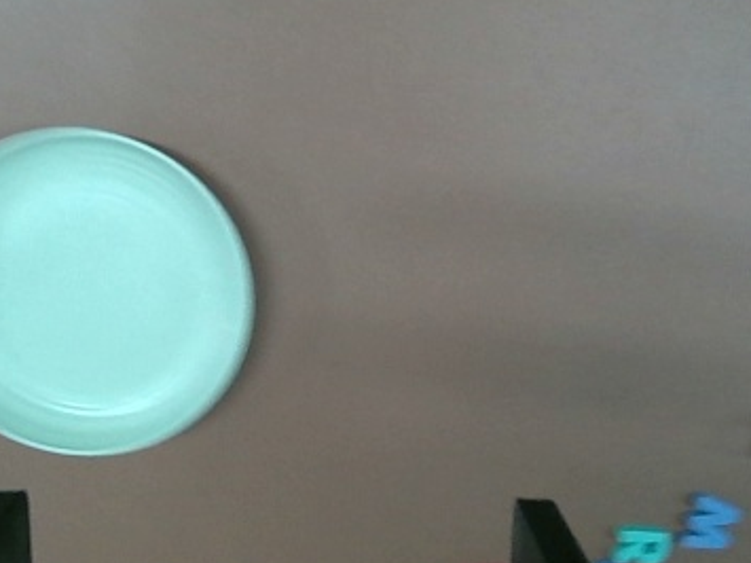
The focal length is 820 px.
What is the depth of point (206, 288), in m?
0.511
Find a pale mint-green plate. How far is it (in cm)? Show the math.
Pixel: (79, 271)
Opposite edges: (79, 130), (79, 453)
Size in pixels = 453 − 130 = 323 px
Actual size ≈ 19.8 cm
Depth = focal length × actual size / size in pixels = 820 × 19.8 / 323 = 50.3 cm
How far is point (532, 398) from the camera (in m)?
0.541
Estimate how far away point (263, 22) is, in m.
0.489
